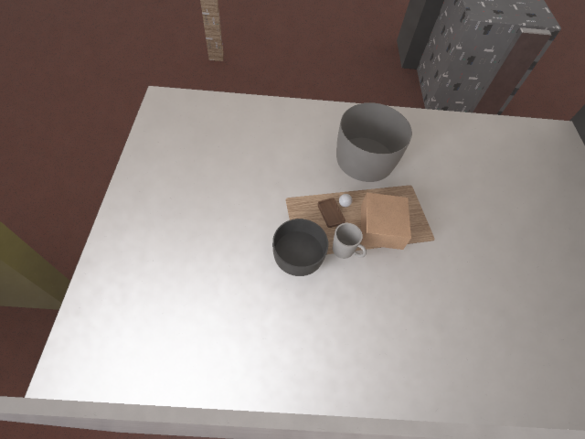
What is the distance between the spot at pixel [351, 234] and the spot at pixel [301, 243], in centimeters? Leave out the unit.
15.4
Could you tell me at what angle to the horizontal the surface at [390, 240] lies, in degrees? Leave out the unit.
90
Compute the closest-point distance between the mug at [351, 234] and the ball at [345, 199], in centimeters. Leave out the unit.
11.0
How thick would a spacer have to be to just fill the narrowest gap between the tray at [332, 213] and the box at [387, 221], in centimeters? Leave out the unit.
5.2
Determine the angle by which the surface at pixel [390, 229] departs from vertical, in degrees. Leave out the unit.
90
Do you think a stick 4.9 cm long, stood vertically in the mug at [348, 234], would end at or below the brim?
Yes
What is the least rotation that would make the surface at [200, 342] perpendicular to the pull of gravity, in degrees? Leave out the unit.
0
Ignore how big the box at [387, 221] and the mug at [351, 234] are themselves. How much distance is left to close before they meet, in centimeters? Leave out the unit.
2.0
